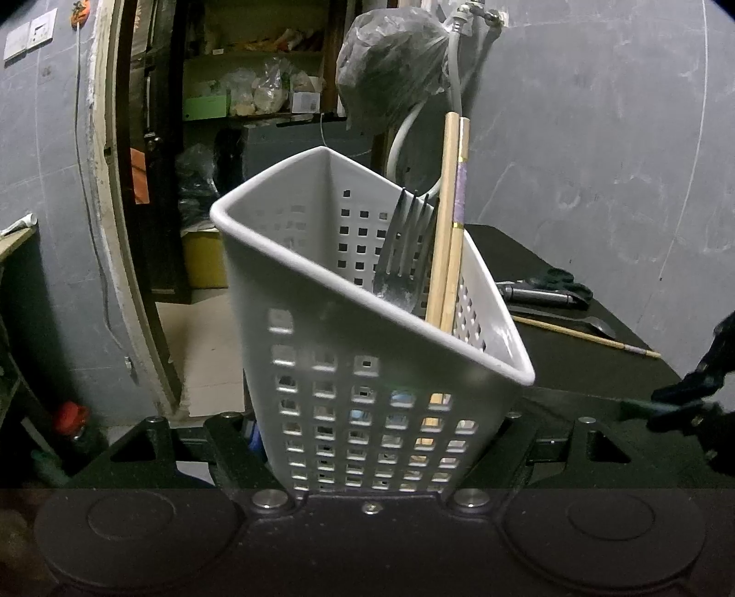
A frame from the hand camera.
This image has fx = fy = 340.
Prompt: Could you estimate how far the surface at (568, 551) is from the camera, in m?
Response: 0.039m.

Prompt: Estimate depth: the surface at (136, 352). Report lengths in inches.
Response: 32.5in.

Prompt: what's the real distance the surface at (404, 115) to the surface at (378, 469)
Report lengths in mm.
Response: 690mm.

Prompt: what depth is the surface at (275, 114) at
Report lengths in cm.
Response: 157.6cm.

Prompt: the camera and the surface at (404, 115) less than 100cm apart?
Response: Yes.

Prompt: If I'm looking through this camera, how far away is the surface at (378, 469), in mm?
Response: 102mm.

